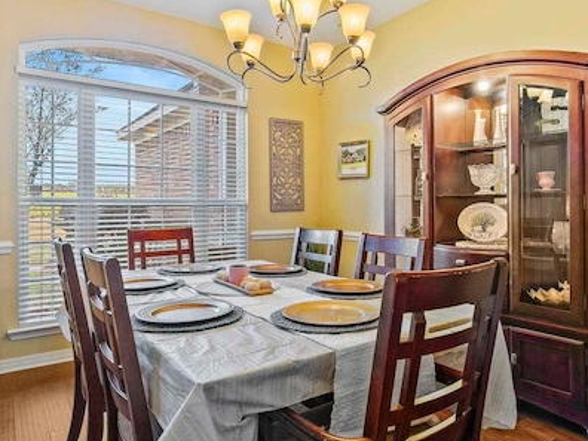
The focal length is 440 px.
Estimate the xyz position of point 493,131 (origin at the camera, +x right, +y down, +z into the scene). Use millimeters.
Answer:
(1232, -550, 2634)

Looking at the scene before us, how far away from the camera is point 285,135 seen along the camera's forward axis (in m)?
4.17

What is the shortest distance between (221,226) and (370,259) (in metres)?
1.80

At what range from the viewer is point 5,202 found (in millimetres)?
2959

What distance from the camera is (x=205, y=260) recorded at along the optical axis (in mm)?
3819

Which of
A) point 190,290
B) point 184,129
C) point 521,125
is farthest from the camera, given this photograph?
point 184,129

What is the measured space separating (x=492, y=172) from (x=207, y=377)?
2311 mm

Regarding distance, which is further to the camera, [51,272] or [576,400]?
[51,272]

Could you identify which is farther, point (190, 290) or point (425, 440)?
point (190, 290)

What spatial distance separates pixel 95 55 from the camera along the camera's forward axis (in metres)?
3.26

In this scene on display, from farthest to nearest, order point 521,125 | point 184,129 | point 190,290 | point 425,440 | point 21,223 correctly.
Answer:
1. point 184,129
2. point 21,223
3. point 521,125
4. point 190,290
5. point 425,440

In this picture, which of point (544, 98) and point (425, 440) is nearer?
point (425, 440)

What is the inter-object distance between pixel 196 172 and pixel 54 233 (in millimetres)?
1158

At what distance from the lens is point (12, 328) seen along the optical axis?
3.01 metres

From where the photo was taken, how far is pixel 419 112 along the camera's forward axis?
2.89 m

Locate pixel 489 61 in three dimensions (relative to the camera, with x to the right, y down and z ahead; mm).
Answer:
(1097, -893, 2388)

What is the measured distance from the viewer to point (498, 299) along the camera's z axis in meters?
1.15

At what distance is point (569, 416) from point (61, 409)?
2692mm

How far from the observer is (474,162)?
285 centimetres

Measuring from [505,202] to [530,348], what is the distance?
821 millimetres

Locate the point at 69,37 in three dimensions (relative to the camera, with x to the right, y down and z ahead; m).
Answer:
(-1.60, -1.30, 3.11)

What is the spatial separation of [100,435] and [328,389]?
0.96 metres

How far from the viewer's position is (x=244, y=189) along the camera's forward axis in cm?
398
